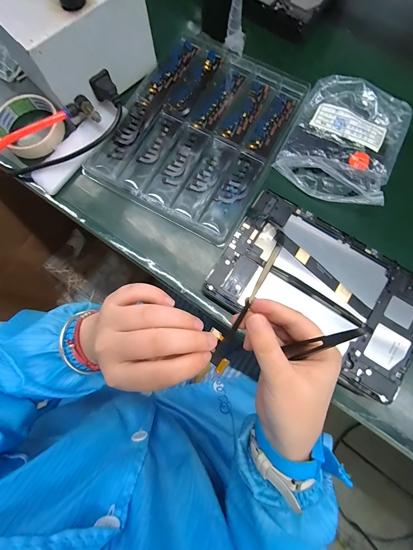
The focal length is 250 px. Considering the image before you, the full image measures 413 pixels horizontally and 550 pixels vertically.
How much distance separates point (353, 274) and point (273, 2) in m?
0.439

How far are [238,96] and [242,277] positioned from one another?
0.277 m

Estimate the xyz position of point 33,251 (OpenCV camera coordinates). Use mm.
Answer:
(-513, -71, 752)

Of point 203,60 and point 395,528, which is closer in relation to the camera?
point 203,60

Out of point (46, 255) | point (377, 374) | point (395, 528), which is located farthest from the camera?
point (395, 528)

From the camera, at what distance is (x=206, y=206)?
33.5 centimetres

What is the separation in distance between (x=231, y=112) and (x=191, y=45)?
0.127 metres

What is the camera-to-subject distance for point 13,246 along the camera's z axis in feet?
2.283

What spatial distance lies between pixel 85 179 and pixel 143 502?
0.374 m

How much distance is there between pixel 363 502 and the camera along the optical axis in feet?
2.962

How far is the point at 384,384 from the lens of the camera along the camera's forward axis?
10.87 inches

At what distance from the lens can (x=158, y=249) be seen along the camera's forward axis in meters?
0.330

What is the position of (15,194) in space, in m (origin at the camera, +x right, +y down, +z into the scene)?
(-0.476, -0.201, 0.631)

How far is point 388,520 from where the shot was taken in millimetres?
900

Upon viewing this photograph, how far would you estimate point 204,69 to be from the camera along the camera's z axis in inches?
14.77

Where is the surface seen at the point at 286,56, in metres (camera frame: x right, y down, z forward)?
(0.156, -0.423, 0.490)

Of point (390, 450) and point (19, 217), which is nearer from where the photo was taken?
point (19, 217)

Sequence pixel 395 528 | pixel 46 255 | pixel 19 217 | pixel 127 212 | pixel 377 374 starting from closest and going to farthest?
1. pixel 377 374
2. pixel 127 212
3. pixel 19 217
4. pixel 46 255
5. pixel 395 528

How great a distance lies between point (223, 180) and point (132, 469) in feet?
1.149

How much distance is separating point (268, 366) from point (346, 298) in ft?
0.565

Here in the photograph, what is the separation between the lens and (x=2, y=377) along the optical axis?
0.795 feet

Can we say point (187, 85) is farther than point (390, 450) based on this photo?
No

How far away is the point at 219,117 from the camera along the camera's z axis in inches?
14.39
